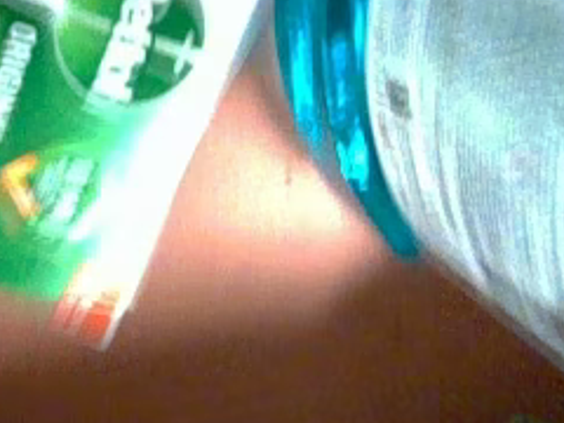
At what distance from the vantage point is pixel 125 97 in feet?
0.462

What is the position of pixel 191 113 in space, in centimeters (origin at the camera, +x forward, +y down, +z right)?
(14.7, -1.9, -1.8)

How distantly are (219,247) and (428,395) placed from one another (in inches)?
3.29

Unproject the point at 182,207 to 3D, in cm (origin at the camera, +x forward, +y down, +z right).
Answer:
(18.7, -0.1, -2.5)

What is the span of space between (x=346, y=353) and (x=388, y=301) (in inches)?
0.76

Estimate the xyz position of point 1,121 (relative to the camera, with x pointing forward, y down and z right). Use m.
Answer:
(0.137, -0.017, -0.053)

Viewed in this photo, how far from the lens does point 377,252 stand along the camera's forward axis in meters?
0.207

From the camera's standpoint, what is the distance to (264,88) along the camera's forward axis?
178mm

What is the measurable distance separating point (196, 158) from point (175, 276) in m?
0.033

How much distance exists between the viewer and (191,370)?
21.0 centimetres

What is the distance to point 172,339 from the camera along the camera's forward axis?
8.02 inches

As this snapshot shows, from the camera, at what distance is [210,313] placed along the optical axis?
20.3 cm

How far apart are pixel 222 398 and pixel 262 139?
0.078 meters

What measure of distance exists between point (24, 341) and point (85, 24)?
96 mm

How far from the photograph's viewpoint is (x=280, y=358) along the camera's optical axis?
0.216 metres

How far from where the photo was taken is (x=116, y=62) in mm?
137

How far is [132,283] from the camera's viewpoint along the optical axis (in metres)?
0.166
